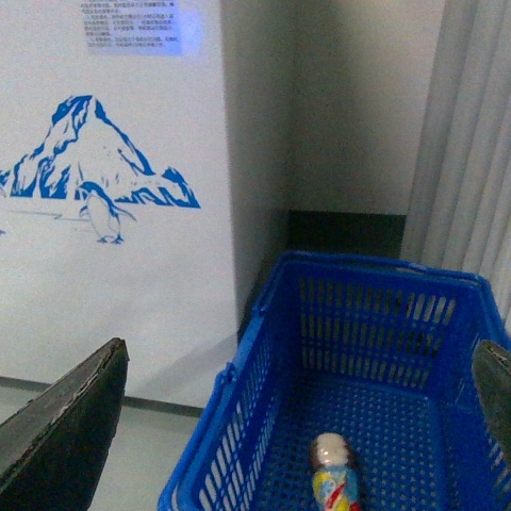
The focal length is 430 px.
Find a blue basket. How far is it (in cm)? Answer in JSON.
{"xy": [358, 345], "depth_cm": 73.0}
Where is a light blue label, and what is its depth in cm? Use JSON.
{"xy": [128, 27], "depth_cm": 39.3}
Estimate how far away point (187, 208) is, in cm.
48.6
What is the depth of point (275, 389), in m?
0.656
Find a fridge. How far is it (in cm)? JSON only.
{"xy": [104, 138], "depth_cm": 45.3}
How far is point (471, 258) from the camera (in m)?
0.717
